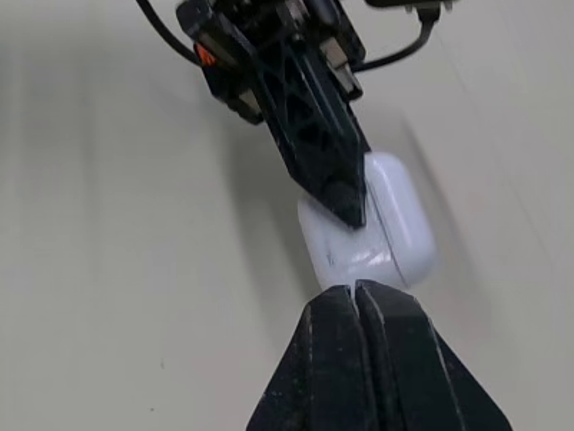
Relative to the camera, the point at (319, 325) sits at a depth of 7.5 cm.
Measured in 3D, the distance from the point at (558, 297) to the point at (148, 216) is 23.2 cm.
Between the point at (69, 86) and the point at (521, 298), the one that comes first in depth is the point at (521, 298).
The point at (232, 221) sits 30.3 cm from the camera.
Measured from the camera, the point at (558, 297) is 30.7 cm away.
